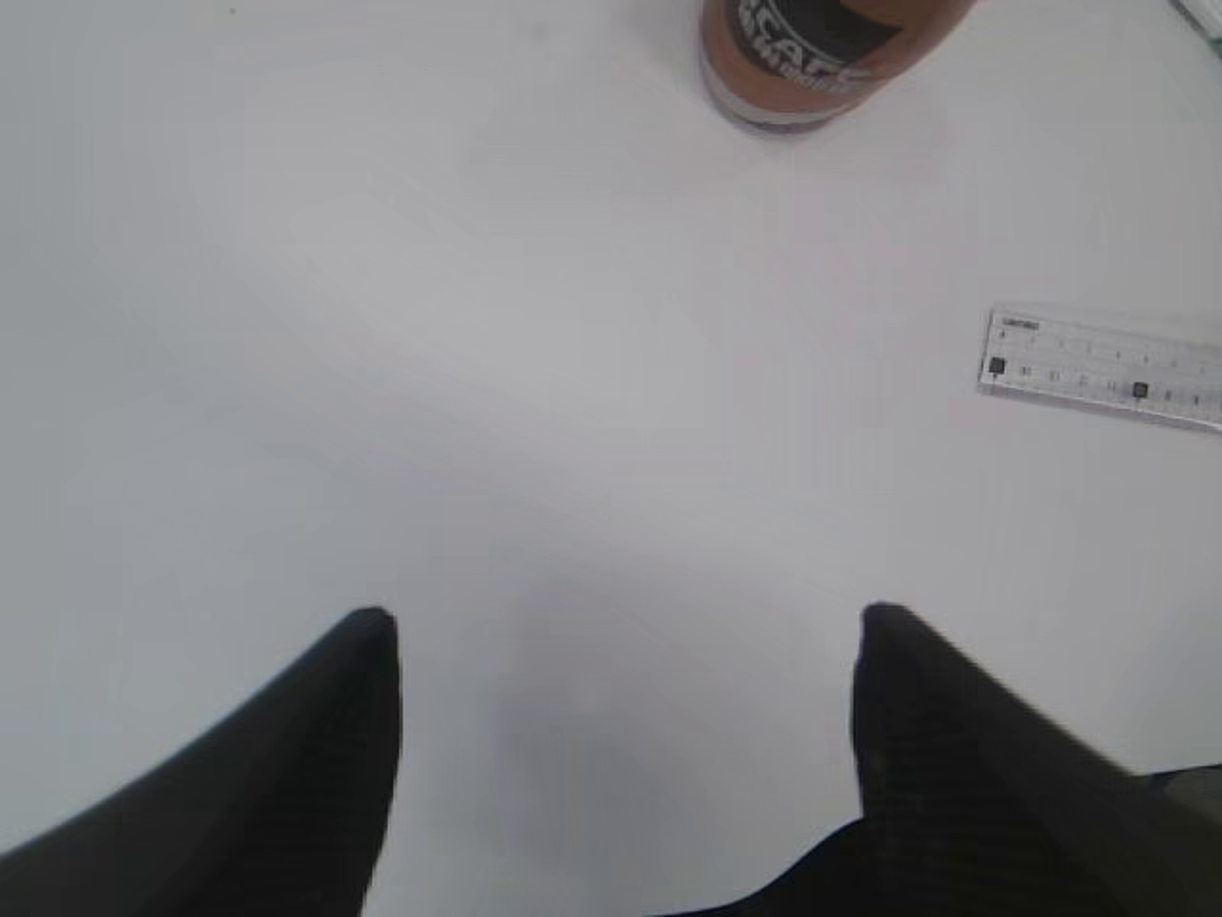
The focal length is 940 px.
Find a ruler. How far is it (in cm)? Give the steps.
Pixel: (1041, 358)
Edge pixels: (1098, 411), (1112, 330)
Size in pixels = √((1112 - 1098)² + (411 - 330)²) = 82 px
True size ≈ 2.8 cm
Depth = focal length × true size / size in pixels = 940 × 2.8 / 82 = 32.1 cm
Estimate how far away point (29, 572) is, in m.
0.276
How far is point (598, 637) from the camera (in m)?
0.301
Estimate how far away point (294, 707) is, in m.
0.091
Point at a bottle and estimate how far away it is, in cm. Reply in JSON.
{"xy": [791, 65], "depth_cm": 24.3}
